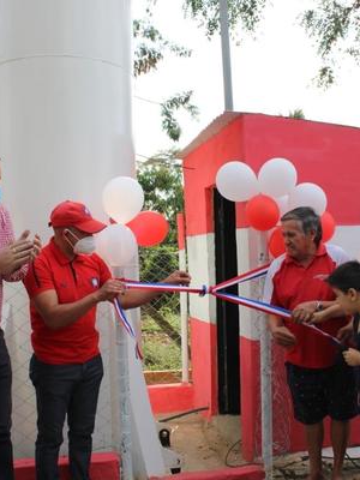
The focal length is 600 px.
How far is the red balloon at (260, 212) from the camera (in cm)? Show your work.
Opposite edges: (262, 194), (262, 231)
Actual span: about 24.1 cm
Apparent span = 231 - 194 = 37 px
Distance = focal length * actual span / apparent span = 600 * 24.1 / 37 = 390.8 cm
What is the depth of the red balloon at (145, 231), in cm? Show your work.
Opposite edges: (140, 212), (159, 244)
Actual span: about 23.6 cm
Apparent span = sqrt((159 - 140)^2 + (244 - 212)^2) = 37 px
Distance = focal length * actual span / apparent span = 600 * 23.6 / 37 = 382.7 cm
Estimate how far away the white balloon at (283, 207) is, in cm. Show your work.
Opposite edges: (281, 196), (286, 212)
Actual span: about 11.0 cm
Apparent span = sqrt((286 - 281)^2 + (212 - 196)^2) = 17 px
Distance = focal length * actual span / apparent span = 600 * 11.0 / 17 = 388.2 cm
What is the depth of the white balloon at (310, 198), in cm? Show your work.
Opposite edges: (288, 198), (327, 198)
Actual span: about 25.7 cm
Apparent span = 327 - 288 = 39 px
Distance = focal length * actual span / apparent span = 600 * 25.7 / 39 = 395.4 cm
